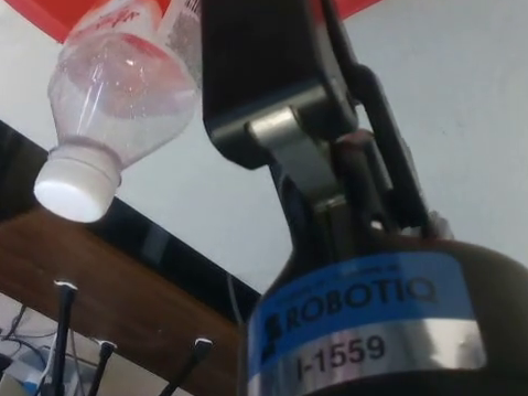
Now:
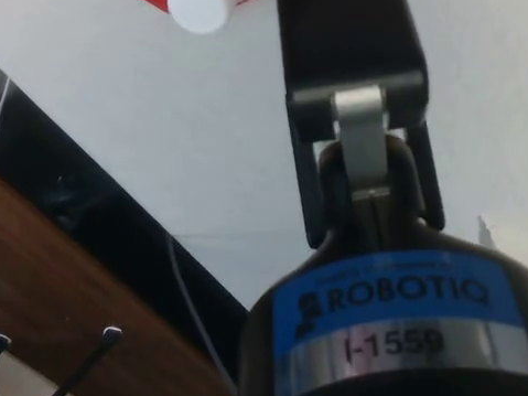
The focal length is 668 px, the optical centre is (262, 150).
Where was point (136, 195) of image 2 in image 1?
[185, 239]
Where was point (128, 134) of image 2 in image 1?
[161, 189]
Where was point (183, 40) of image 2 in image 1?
hidden
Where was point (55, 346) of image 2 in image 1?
[156, 352]
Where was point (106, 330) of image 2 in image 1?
[197, 341]
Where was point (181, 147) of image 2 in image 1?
[215, 199]
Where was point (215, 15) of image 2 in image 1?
[91, 211]
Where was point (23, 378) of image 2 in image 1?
[138, 373]
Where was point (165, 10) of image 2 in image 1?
hidden
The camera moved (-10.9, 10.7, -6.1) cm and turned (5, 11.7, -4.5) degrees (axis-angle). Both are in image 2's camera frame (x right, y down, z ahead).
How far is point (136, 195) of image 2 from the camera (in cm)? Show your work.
Same point in image 1: (185, 239)
Lens distortion: small
With the camera's turn undone = (185, 239) rotated by (-5, -11.7, 4.5) degrees = (29, 293)
Parallax in x = 29 − 136 = -107 px
Pixels from centre = 29 − 262 = -233 px
Depth = (focal length × move right − pixels from centre × move ahead) / parallax = (668 × (-10.9) − (-233) × (-6.1)) / (-107) = (-7281.2 − 1421.3) / (-107) = -8702.5 / (-107) = 81.3 cm
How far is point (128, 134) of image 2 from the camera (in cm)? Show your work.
Same point in image 1: (161, 189)
Lens distortion: small
With the camera's turn undone = (161, 189) rotated by (-5, -11.7, 4.5) degrees = (8, 238)
Parallax in x = 8 − 128 = -120 px
Pixels from centre = 8 − 262 = -254 px
Depth = (focal length × move right − pixels from centre × move ahead) / parallax = (668 × (-10.9) − (-254) × (-6.1)) / (-120) = (-7281.2 − 1549.4) / (-120) = -8830.6 / (-120) = 73.6 cm
